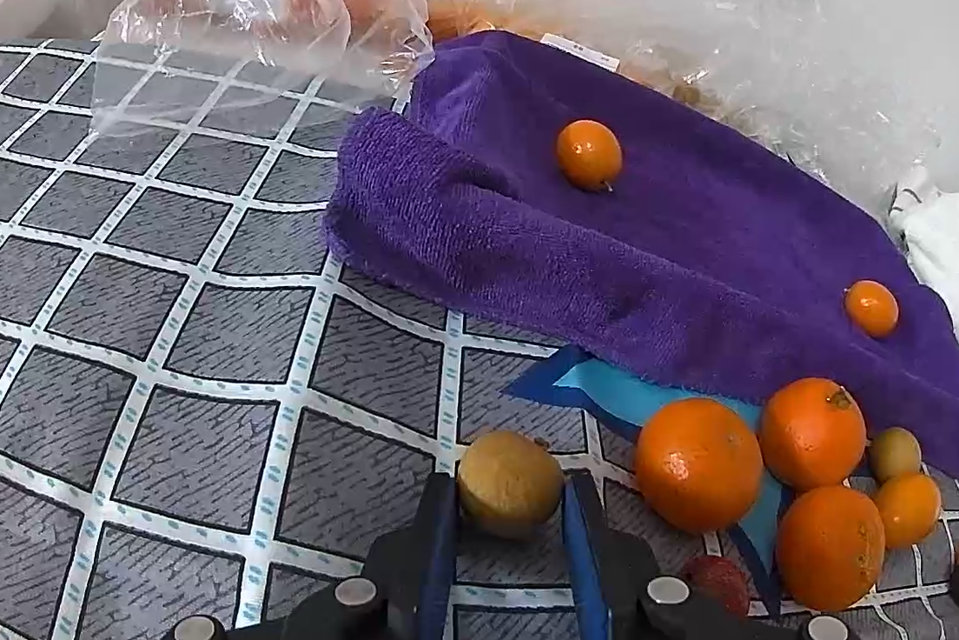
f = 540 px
Horizontal move in the image needed to bring the small round tan-brown fruit @ (509,478) to the purple towel @ (717,263): right.
the depth move for the small orange citrus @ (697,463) to reach the purple towel @ (717,263), relative to the camera, is farther
The way the purple towel @ (717,263) must go, vertically in the frame, to land at the small orange citrus is down.
